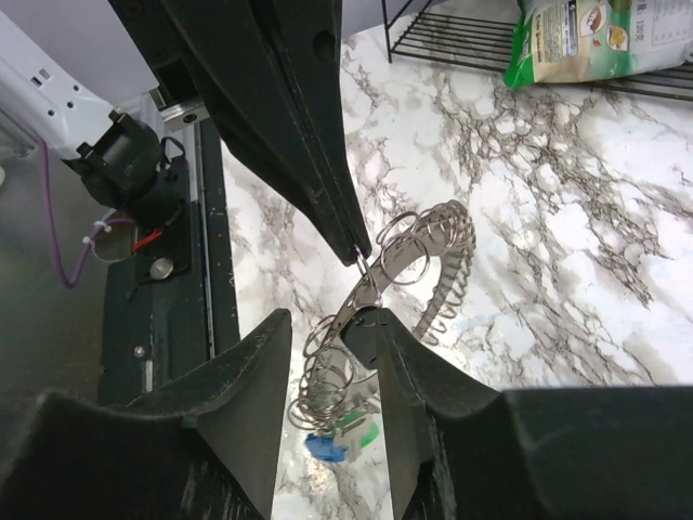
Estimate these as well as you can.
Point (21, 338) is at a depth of 50.7 cm.
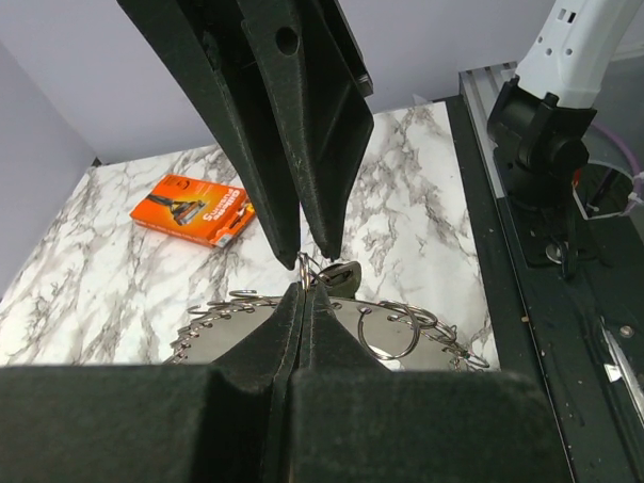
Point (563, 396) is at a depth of 35.8 cm.
